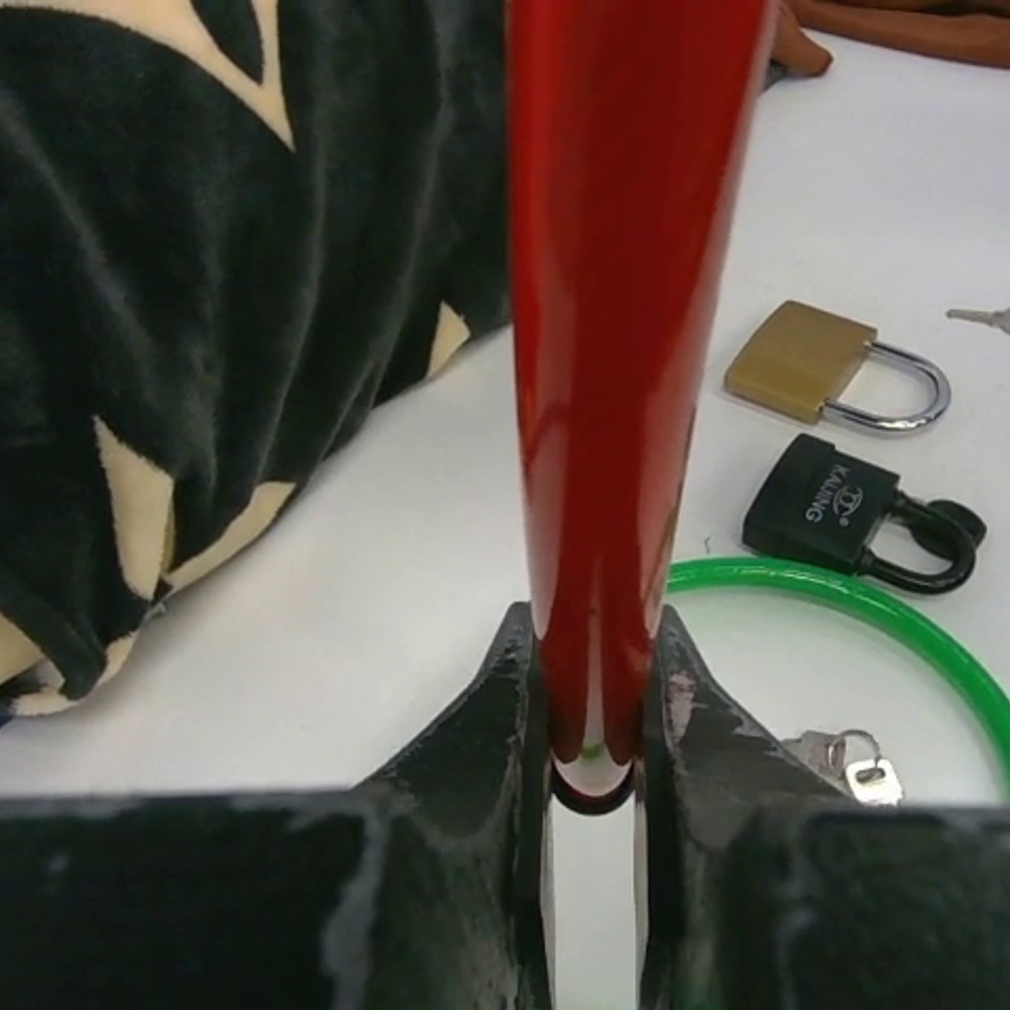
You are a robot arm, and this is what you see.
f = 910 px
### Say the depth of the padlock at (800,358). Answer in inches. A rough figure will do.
Looks like 17 inches.

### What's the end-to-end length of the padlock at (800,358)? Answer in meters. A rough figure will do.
It's about 0.10 meters long.

